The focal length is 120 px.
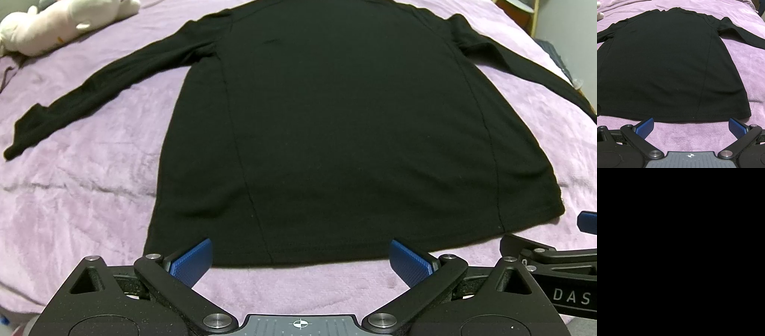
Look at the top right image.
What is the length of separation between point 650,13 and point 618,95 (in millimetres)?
469

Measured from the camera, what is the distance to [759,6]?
5.389 ft

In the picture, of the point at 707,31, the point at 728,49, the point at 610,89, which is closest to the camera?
the point at 610,89

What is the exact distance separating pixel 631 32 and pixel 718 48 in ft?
1.076

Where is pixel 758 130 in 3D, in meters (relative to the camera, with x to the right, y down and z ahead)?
(0.058, 0.035, 0.072)

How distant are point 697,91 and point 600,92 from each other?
24.1 centimetres

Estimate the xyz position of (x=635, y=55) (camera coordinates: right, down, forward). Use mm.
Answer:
(-131, -81, 321)

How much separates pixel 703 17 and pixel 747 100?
1.370 ft

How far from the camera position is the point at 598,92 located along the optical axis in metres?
0.255

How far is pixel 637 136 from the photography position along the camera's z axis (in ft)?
0.240

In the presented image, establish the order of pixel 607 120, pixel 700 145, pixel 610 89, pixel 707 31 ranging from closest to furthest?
pixel 700 145 < pixel 607 120 < pixel 610 89 < pixel 707 31

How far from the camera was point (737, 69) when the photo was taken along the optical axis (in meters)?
0.282

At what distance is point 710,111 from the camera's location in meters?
0.231

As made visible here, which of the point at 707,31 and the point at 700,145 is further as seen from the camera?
the point at 707,31

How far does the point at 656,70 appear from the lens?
28.7 centimetres

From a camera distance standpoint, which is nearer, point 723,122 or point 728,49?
point 723,122

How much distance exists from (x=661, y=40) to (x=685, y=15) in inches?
8.71

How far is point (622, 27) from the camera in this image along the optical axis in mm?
451

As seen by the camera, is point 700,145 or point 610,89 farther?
point 610,89

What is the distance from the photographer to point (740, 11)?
0.589 metres

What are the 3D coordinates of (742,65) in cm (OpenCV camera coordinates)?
(16.4, -5.1, 29.3)

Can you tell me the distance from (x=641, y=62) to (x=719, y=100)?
0.703 ft

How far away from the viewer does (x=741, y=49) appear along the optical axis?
0.342 meters
